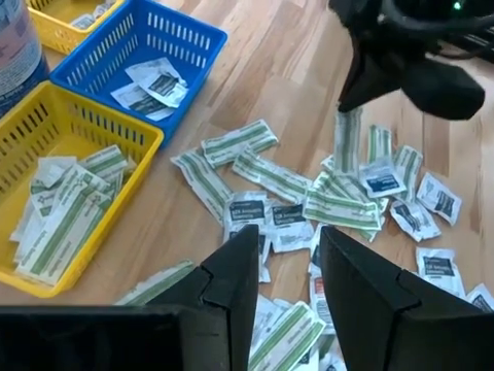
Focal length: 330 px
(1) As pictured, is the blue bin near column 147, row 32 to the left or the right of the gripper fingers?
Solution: Left.
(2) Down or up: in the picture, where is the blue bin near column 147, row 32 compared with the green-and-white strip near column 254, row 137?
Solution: Up.
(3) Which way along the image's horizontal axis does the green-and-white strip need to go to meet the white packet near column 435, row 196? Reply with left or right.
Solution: Right.
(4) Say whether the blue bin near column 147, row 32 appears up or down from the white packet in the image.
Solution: Up.
